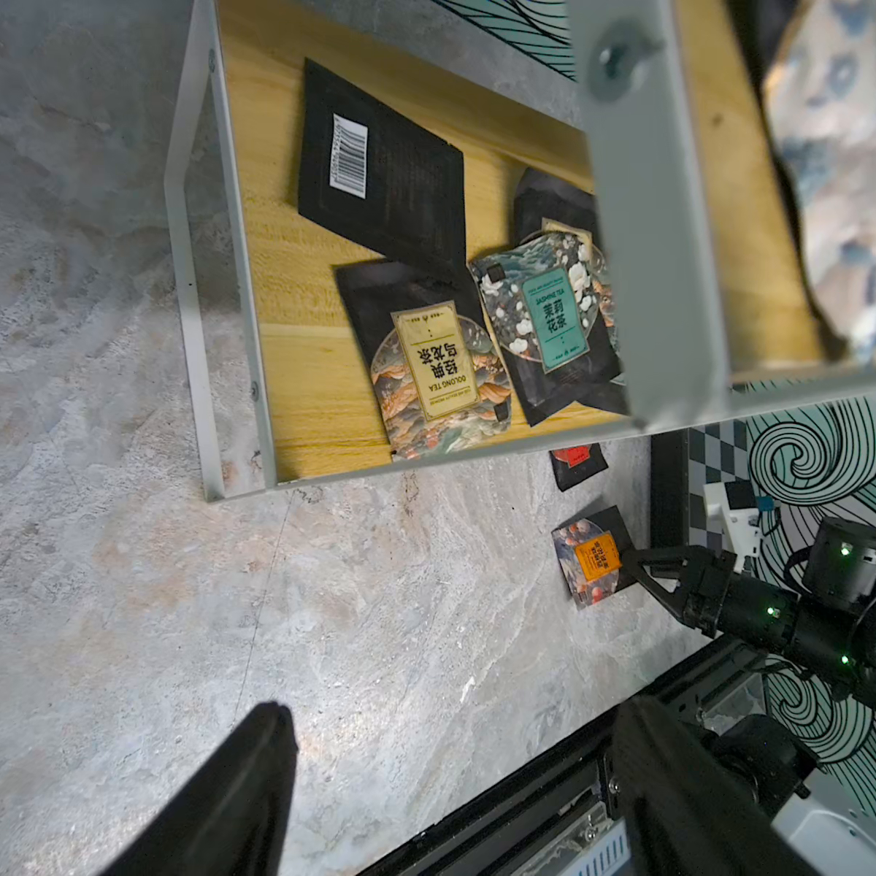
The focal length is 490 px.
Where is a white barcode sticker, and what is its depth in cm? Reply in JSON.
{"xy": [351, 135], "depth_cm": 22.3}
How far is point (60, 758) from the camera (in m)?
0.27
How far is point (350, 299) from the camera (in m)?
0.22
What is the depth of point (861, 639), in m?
0.40
